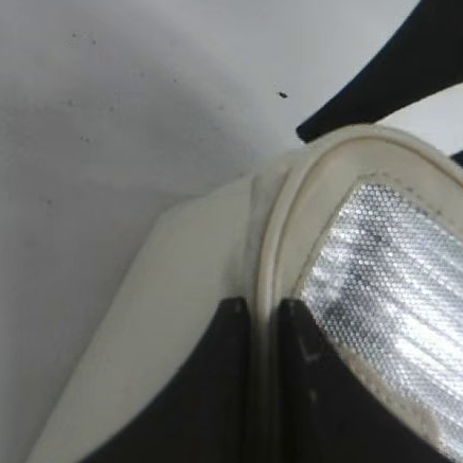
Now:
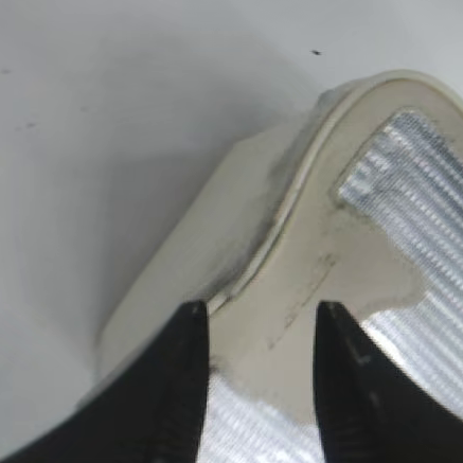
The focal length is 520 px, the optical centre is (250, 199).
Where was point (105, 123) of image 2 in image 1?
[0, 201]
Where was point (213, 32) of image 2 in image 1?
[143, 75]
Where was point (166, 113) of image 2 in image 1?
[86, 183]
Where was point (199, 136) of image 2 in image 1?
[132, 209]
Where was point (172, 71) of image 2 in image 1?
[91, 127]
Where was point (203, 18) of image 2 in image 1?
[130, 58]
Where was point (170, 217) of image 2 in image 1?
[97, 320]
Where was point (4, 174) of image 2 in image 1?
out of view
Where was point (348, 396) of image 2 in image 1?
on the gripper
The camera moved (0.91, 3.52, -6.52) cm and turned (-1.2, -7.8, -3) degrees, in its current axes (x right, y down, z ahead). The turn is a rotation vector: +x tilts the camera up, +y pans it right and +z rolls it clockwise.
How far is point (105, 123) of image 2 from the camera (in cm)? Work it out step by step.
In image 1: (0, 201)
Lens distortion: small
Corrected for the turn = (0, 201) rotated by (1.2, 7.8, 3) degrees = (83, 180)
Disparity in y = 180 − 123 = 57 px
Pixels from centre = 180 − 199 = -19 px
Depth = (focal length × move down − pixels from centre × move ahead) / disparity = (520 × 3.52 − (-19) × (-6.52)) / 57 = (1830.4 − 123.88) / 57 = 1706.52 / 57 = 29.9 cm
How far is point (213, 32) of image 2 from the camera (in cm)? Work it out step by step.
In image 1: (143, 75)
Lens distortion: small
Corrected for the turn = (143, 75) rotated by (1.2, 7.8, 3) degrees = (222, 62)
Disparity in y = 62 − 32 = 30 px
Pixels from centre = 62 − 199 = -137 px
Depth = (focal length × move down − pixels from centre × move ahead) / disparity = (520 × 3.52 − (-137) × (-6.52)) / 30 = (1830.4 − 893.24) / 30 = 937.16 / 30 = 31.2 cm
